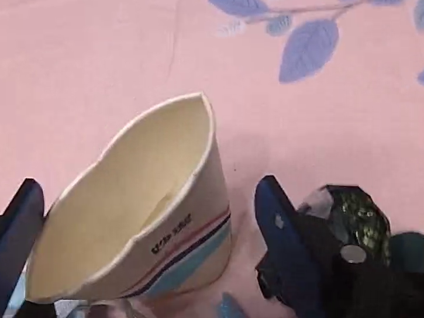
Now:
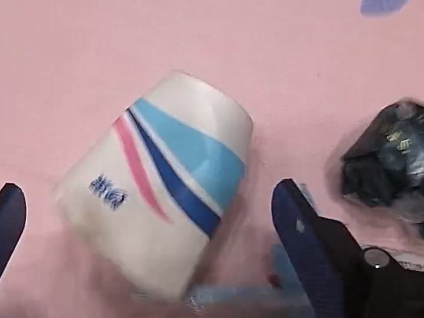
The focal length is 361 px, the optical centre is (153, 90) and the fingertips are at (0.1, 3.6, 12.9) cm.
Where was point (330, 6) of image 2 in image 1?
[244, 81]
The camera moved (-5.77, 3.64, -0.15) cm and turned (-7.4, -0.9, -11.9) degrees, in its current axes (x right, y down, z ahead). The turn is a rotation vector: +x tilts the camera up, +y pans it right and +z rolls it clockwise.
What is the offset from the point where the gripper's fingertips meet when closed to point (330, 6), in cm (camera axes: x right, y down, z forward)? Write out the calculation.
Match in image 1: (244, 81)
Lens distortion: too large to triangulate
Estimated depth: about 22.0 cm
Right of the camera: about 12.1 cm
Down from the camera: about -5.8 cm
Offset = (right, down, depth) - fingertips = (12.1, -5.8, 22.0) - (0.1, 3.6, 12.9) = (12.0, -9.4, 9.1) cm
Between the fingers? no
